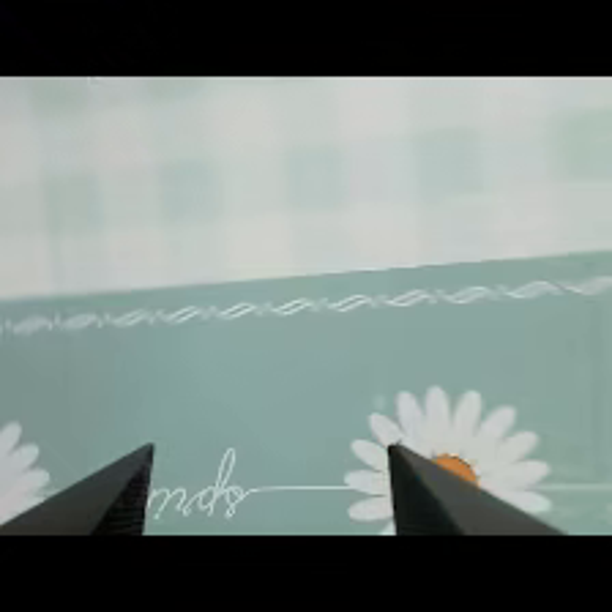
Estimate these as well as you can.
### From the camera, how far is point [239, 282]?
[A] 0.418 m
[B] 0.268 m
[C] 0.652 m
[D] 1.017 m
A

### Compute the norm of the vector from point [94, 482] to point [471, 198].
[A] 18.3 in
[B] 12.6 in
B

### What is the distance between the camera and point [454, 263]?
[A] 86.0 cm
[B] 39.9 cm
B

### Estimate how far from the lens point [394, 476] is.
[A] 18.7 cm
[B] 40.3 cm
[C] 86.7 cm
A

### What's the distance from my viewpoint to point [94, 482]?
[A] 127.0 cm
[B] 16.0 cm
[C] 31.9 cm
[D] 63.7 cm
B

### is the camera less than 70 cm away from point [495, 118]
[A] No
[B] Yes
B

